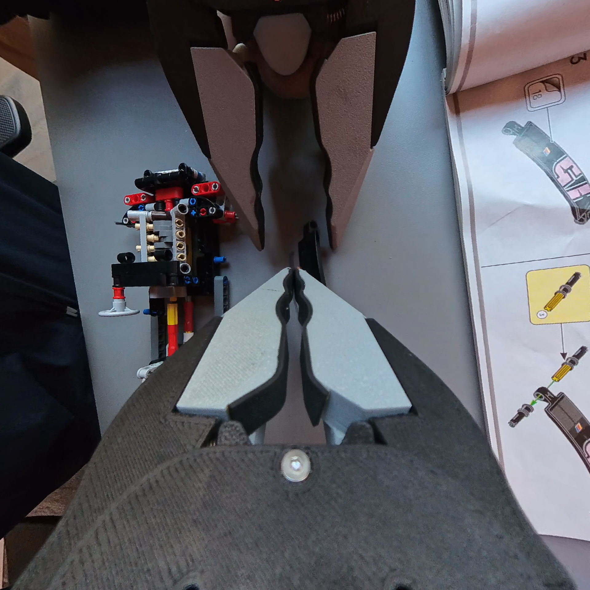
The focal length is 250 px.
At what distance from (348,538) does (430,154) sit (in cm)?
18.6

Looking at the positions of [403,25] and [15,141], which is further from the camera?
[15,141]

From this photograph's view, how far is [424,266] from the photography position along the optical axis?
15.6cm

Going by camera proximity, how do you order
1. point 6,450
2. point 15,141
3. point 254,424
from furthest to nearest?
point 15,141 → point 6,450 → point 254,424

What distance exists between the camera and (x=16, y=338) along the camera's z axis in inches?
7.77

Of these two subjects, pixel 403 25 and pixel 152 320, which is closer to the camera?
pixel 403 25

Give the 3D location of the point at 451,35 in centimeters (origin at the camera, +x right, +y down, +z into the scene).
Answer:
(8.2, -13.5, 12.9)

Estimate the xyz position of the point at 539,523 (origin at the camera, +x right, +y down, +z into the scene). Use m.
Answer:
(0.137, 0.128, 0.139)

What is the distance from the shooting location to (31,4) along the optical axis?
0.221m

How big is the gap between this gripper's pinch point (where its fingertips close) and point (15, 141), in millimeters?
432

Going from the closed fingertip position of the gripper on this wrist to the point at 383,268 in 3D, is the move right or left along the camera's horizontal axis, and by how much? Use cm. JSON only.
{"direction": "right", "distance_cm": 5.9}

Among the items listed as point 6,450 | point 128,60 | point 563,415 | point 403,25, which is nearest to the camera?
point 403,25

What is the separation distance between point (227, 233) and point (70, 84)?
0.785 ft

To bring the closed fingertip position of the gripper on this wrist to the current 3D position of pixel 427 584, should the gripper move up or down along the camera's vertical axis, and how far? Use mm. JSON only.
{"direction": "down", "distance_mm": 57}

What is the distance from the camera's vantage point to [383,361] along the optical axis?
0.078 m

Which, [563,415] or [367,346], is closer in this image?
[367,346]

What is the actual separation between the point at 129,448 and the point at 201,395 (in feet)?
0.059

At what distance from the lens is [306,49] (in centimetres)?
11.6

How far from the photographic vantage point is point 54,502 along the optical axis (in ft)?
1.156

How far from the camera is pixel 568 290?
132 millimetres

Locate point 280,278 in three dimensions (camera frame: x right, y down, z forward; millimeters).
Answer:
(-7, -8, 122)

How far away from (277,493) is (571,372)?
6.89 inches

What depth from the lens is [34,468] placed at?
0.662ft

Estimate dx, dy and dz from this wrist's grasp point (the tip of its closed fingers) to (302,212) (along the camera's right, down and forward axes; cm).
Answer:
(0.6, -4.6, 2.7)

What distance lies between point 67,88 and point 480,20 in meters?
0.352

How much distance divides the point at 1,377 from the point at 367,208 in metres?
0.291

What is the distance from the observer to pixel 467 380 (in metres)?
0.151
